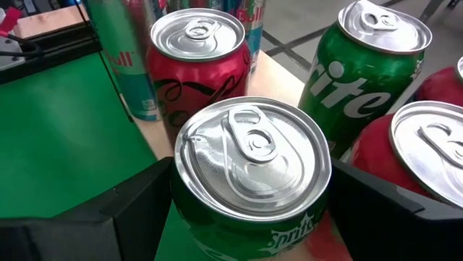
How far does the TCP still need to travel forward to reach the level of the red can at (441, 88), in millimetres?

33 mm

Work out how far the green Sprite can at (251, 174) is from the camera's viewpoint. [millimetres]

82 mm

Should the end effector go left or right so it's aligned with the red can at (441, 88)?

right

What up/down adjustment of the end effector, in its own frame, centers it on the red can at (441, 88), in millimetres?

up by 31 mm

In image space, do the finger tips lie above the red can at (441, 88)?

no

